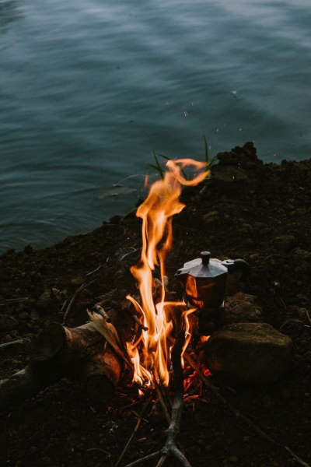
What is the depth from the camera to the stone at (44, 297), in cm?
379.7
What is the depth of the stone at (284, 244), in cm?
411.7
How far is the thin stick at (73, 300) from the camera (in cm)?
371.1
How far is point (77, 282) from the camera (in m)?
4.035
